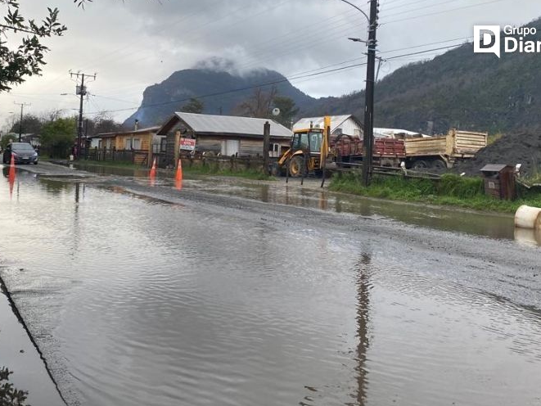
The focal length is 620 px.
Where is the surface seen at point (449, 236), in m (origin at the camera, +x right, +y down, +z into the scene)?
(3.44, 0.64, 12.03)

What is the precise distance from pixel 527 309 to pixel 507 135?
78.6 feet

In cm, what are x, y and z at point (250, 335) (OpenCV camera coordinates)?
(-18, 115, 535)

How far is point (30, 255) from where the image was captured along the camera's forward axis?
8.48 m

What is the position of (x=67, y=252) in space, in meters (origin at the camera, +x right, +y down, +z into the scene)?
(-2.93, 0.71, 8.81)

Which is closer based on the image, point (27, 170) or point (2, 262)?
point (2, 262)

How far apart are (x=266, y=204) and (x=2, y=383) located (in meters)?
13.6

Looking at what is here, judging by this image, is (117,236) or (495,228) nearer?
(117,236)

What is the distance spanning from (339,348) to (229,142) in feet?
147

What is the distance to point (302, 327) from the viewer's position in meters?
5.63

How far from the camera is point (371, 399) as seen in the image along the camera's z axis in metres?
4.10

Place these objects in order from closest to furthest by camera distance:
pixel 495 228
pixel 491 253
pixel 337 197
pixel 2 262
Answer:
pixel 2 262 → pixel 491 253 → pixel 495 228 → pixel 337 197

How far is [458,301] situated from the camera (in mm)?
6745

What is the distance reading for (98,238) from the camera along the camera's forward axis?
1014 cm

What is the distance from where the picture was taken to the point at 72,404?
3864 mm

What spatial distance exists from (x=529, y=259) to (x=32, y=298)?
7.25 metres

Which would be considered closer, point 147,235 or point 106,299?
point 106,299

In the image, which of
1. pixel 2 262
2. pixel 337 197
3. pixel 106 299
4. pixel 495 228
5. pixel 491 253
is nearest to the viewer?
pixel 106 299

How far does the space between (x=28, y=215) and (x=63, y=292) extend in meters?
6.94

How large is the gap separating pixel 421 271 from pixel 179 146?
38.7 meters

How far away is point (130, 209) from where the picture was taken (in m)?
14.7

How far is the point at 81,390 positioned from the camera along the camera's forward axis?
161 inches

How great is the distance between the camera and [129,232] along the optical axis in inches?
431
